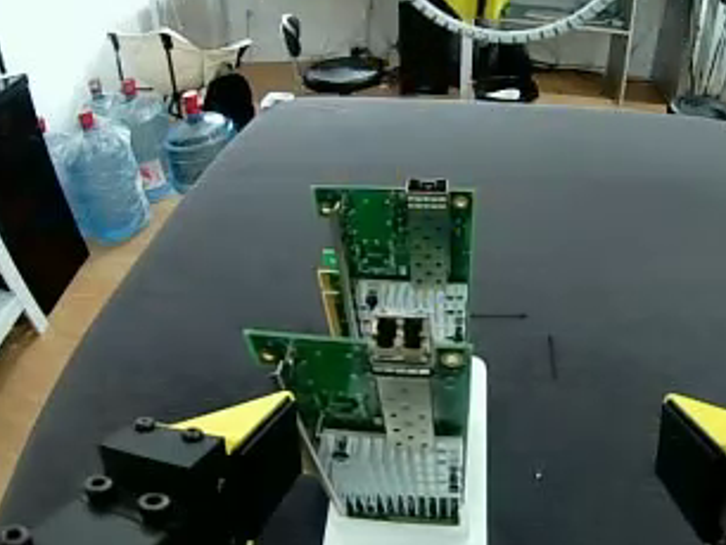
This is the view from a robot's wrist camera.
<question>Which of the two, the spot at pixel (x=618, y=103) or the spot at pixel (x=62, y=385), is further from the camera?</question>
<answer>The spot at pixel (x=618, y=103)</answer>
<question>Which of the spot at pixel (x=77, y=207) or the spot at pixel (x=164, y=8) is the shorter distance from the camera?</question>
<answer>The spot at pixel (x=77, y=207)</answer>
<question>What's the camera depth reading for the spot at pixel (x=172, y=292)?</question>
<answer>Around 0.39 meters</answer>
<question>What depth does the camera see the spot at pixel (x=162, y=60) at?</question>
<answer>Around 1.78 meters</answer>
